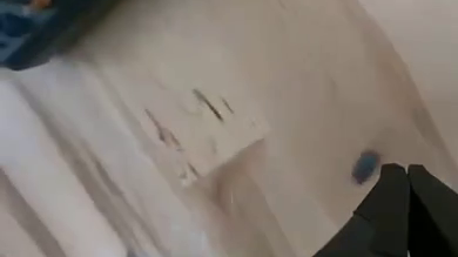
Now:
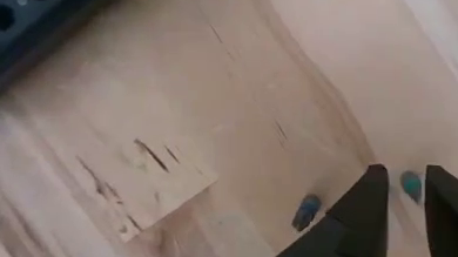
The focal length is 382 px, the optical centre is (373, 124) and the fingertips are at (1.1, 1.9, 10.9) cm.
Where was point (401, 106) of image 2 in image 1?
out of view
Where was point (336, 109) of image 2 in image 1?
[392, 67]
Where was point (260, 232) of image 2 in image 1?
[312, 191]
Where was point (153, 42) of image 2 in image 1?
out of view
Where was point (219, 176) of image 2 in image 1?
[272, 129]
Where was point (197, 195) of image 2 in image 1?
[251, 146]
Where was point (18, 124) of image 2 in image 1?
[90, 72]
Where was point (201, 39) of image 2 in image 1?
out of view
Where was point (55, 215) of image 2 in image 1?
[125, 160]
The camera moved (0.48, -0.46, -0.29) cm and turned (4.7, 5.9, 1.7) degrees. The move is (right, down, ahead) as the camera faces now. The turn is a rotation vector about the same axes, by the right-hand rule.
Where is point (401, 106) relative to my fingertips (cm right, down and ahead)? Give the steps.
Match in image 1: out of view, so can't triangulate
Depth ≈ 13.4 cm
Right of the camera = (x − centre x) × depth ÷ focal length = (401 − 373) × 13.4 ÷ 382 = 1.0 cm
Down from the camera = (y − centre y) × depth ÷ focal length = (106 − 124) × 13.4 ÷ 382 = -0.6 cm
From the fingertips = (right, down, depth) − fingertips = (1.0, -0.6, 13.4) − (1.1, 1.9, 10.9) = (-0.1, -2.5, 2.5) cm
Would the fingertips close on that exact spot? no
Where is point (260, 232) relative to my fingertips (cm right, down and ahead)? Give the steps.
Match in image 1: (312, 191)
Lens distortion: small
Without the rotation = (312, 191) rotated by (-4.7, -5.9, -1.7) degrees = (272, 228)
Disparity in x = 272 − 260 = 12 px
Pixels from centre = 272 − 373 = -101 px
Depth = (focal length × move right − pixels from centre × move ahead) ÷ disparity = (382 × 0.48 − (-101) × (-0.29)) ÷ 12 = (183.36 − 29.29) ÷ 12 = 154.07 ÷ 12 = 12.8 cm
Right of the camera = (x − centre x) × depth ÷ focal length = (260 − 373) × 12.8 ÷ 382 = -3.8 cm
Down from the camera = (y − centre y) × depth ÷ focal length = (232 − 124) × 12.8 ÷ 382 = 3.6 cm
From the fingertips = (right, down, depth) − fingertips = (-3.8, 3.6, 12.8) − (1.1, 1.9, 10.9) = (-4.9, 1.7, 1.9) cm
Would the fingertips close on that exact spot? no
